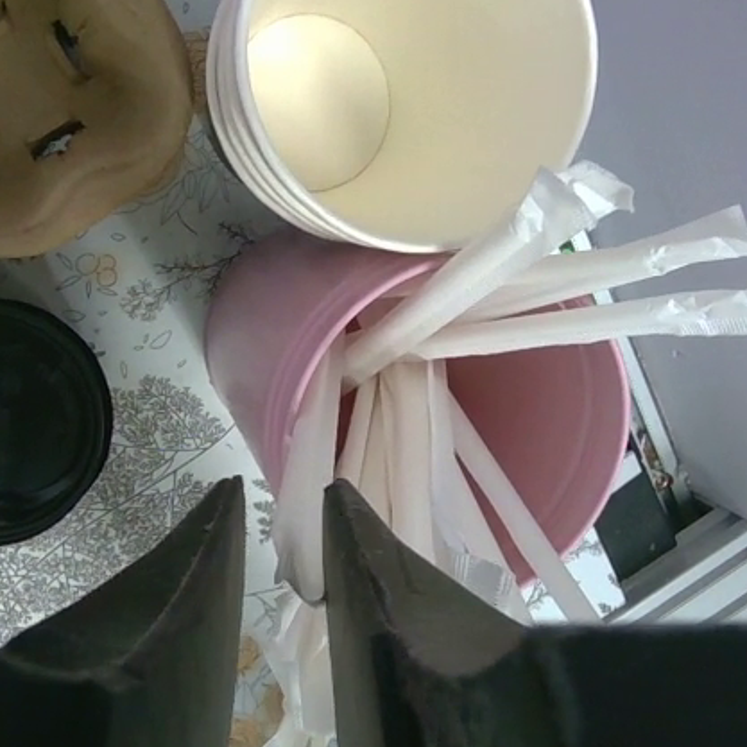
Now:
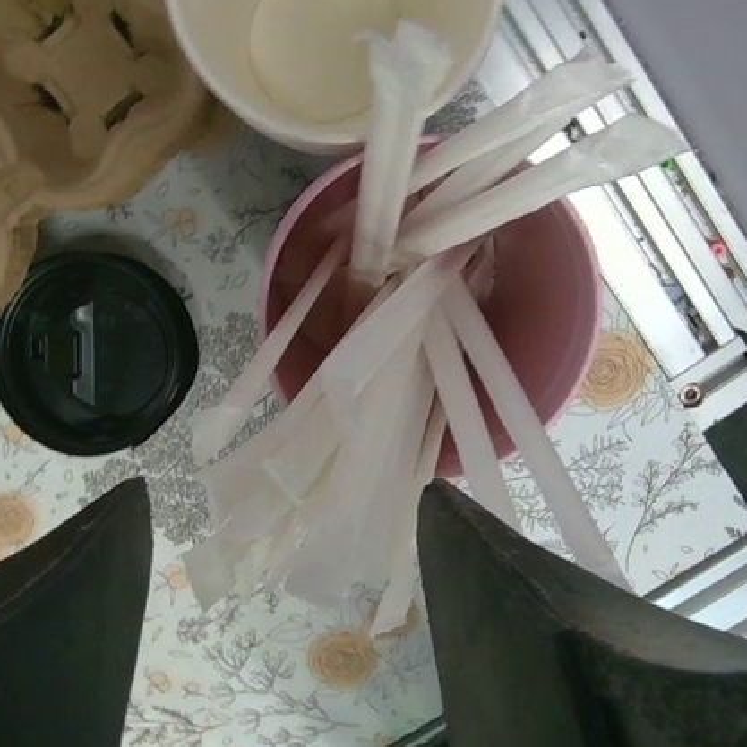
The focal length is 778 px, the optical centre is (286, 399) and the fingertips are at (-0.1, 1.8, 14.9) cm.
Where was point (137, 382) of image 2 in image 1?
[45, 456]
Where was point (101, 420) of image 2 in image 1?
out of view
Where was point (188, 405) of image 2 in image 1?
[99, 481]
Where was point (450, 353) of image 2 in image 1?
[448, 458]
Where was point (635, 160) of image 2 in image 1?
[739, 322]
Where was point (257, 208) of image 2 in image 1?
[187, 264]
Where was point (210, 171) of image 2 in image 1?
[139, 217]
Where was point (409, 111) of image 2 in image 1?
[536, 249]
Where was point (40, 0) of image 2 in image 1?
out of view
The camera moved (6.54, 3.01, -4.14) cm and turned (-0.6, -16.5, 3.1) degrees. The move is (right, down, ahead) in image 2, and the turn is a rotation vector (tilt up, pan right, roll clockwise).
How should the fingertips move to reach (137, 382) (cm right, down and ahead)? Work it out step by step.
In image 1: (45, 456)
Lens distortion: small
Corrected for the turn = (45, 456) rotated by (0.6, 16.5, -3.1) degrees = (279, 452)
Shift in x = 279 - 137 = 142 px
Pixels from centre = 279 - 286 = -7 px
Depth = (focal length * move right - pixels from centre * move ahead) / shift = (778 * 6.54 - (-7) * (-4.14)) / 142 = (5088.12 - 28.98) / 142 = 5059.14 / 142 = 35.6 cm
Right of the camera = (x - centre x) * depth / focal length = (137 - 286) * 35.6 / 778 = -6.8 cm
Down from the camera = (y - centre y) * depth / focal length = (382 - 399) * 35.6 / 778 = -0.8 cm
Offset = (right, down, depth) - fingertips = (-6.8, -0.8, 35.6) - (-0.1, 1.8, 14.9) = (-6.7, -2.6, 20.7) cm
If I closed now, would that point be between the fingertips? no
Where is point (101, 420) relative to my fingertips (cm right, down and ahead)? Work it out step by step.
In image 1: out of view, so can't triangulate
Estimated depth ≈ 36.8 cm
Right of the camera = (x - centre x) * depth / focal length = (101 - 286) * 36.8 / 778 = -8.8 cm
Down from the camera = (y - centre y) * depth / focal length = (420 - 399) * 36.8 / 778 = 1.0 cm
Offset = (right, down, depth) - fingertips = (-8.8, 1.0, 36.8) - (-0.1, 1.8, 14.9) = (-8.7, -0.8, 21.9) cm
If I closed now, would that point be between the fingertips? no
